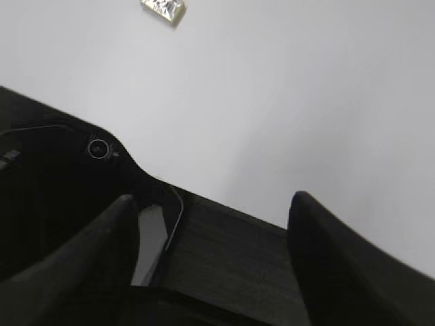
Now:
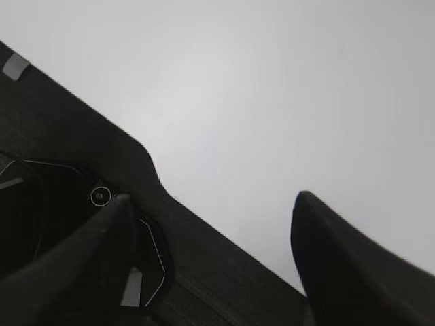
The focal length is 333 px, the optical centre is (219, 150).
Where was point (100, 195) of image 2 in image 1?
[97, 148]
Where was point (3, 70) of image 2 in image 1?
out of view
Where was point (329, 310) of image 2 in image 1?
on the gripper
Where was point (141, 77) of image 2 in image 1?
[78, 52]
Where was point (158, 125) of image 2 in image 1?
[115, 104]
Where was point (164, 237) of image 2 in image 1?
hidden
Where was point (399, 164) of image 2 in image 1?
[393, 80]
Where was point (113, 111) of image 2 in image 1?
[60, 100]
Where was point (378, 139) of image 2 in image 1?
[367, 57]
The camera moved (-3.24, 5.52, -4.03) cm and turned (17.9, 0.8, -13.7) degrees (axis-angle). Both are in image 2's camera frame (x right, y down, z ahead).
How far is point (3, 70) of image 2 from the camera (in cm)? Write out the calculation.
Same point in image 1: out of view, so can't triangulate
Depth ≈ 99.5 cm
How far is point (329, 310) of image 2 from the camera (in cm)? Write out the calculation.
Same point in image 1: it moves with the camera, so can't triangulate
Depth ≈ 9.0 cm
